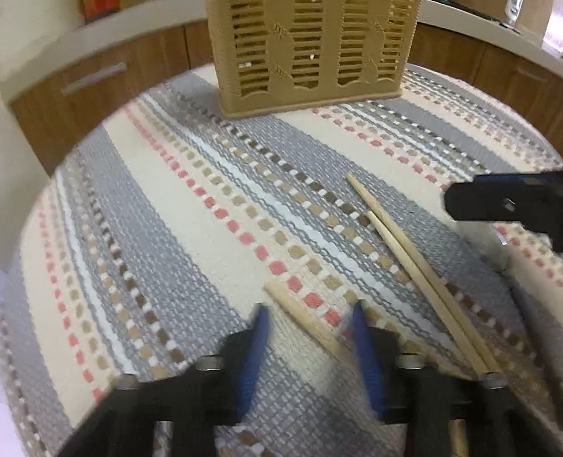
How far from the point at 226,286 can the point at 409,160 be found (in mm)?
155

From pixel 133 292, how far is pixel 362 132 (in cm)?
19.8

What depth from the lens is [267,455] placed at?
0.090 metres

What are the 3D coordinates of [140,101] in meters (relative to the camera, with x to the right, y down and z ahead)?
(-0.166, -0.146, 0.269)

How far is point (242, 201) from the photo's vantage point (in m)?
0.173

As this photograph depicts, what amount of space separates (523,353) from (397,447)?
9.0cm

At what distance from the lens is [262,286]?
139mm

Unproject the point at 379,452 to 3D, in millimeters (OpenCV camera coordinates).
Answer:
(40, 97, 87)

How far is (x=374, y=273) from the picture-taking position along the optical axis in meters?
0.139

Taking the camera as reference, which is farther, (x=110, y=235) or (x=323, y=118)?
(x=323, y=118)

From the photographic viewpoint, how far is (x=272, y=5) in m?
0.154

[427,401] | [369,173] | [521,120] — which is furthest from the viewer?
[521,120]

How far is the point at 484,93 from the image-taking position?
0.928 feet

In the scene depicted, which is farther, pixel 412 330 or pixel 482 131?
pixel 482 131

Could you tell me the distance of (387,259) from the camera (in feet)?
0.468

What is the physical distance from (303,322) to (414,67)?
1.202 ft

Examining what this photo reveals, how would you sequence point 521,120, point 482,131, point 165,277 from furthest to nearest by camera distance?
point 521,120 > point 482,131 > point 165,277

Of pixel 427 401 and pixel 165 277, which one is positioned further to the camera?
pixel 165 277

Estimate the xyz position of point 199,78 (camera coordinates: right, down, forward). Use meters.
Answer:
(-0.101, -0.177, 0.289)

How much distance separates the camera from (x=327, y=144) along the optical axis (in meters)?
0.201

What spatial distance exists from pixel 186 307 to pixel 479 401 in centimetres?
13.3

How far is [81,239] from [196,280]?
0.104 meters

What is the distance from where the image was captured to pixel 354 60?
0.673 feet
